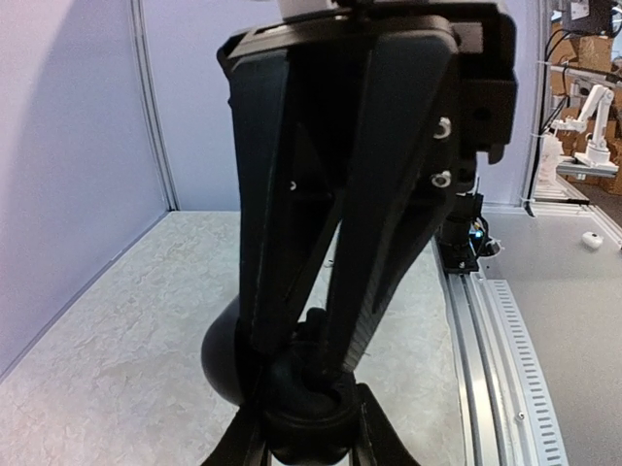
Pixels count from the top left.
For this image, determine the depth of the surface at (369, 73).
About 7.0 centimeters
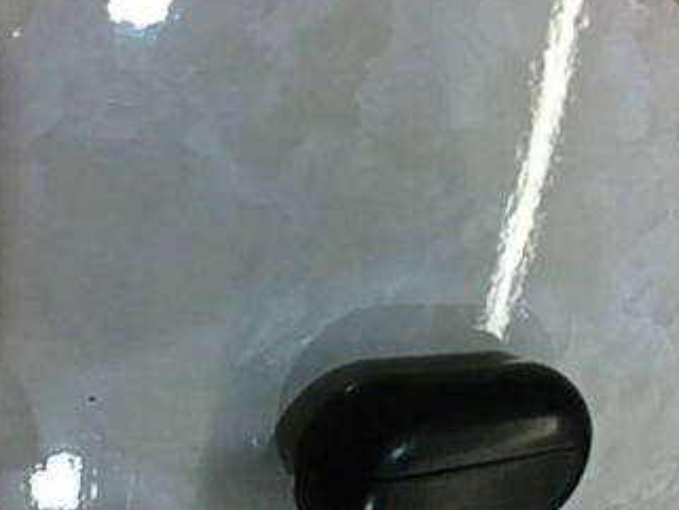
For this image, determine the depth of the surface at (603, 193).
About 15.6 centimeters
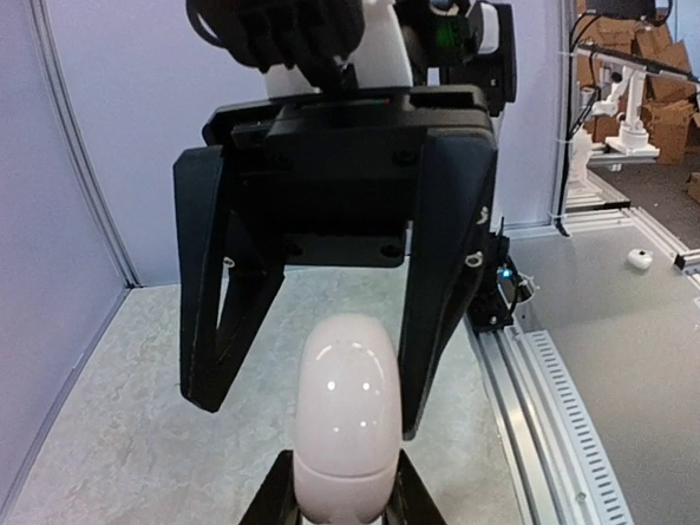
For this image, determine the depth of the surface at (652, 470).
About 35.0 centimeters
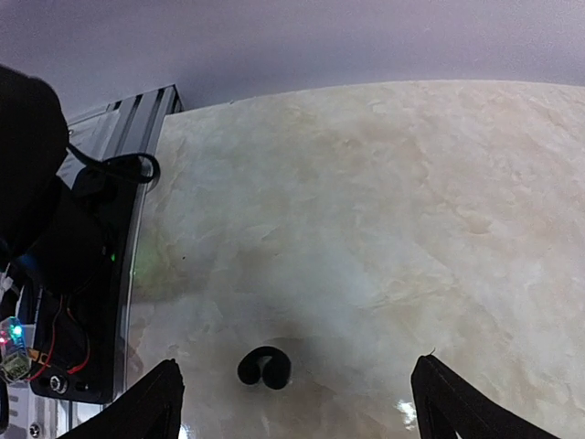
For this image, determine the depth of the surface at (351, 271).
About 17.9 centimeters
